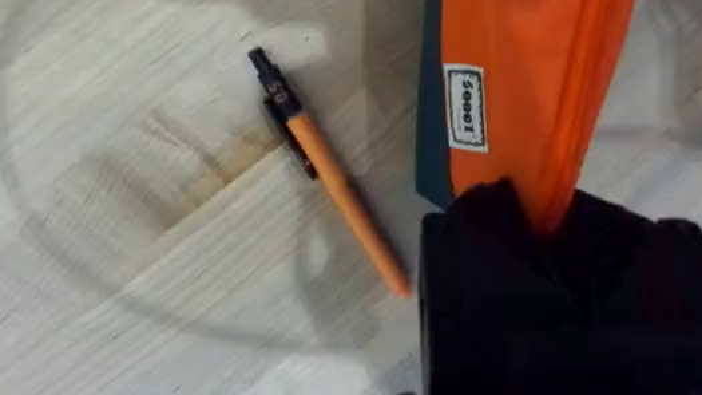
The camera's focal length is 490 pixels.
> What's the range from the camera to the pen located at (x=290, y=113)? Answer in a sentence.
Relative to the camera, the pen located at (x=290, y=113) sits at a depth of 8.6 in.
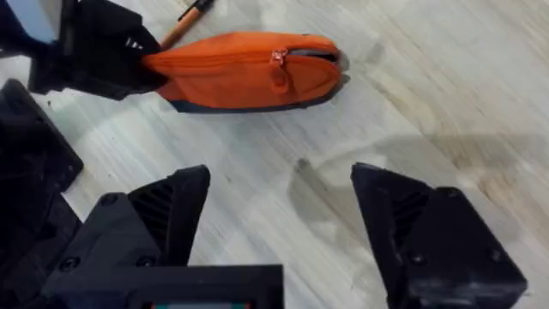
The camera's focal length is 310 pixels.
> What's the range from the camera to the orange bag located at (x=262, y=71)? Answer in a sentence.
Relative to the camera, the orange bag located at (x=262, y=71) sits at a depth of 12.2 in.
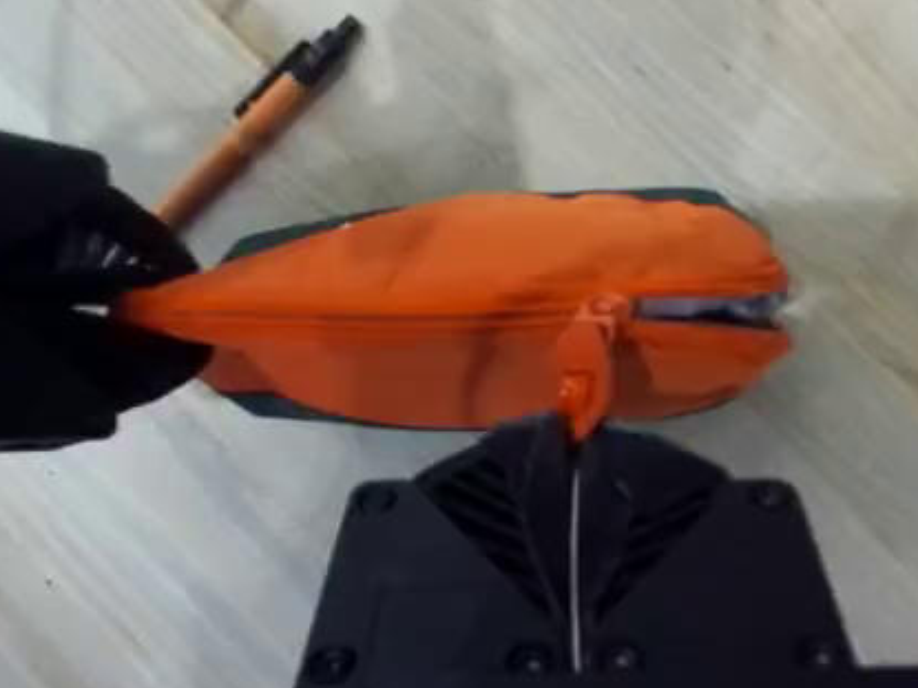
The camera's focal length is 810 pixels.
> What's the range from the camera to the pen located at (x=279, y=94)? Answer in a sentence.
Relative to the camera, the pen located at (x=279, y=94) sits at a depth of 12.6 in.
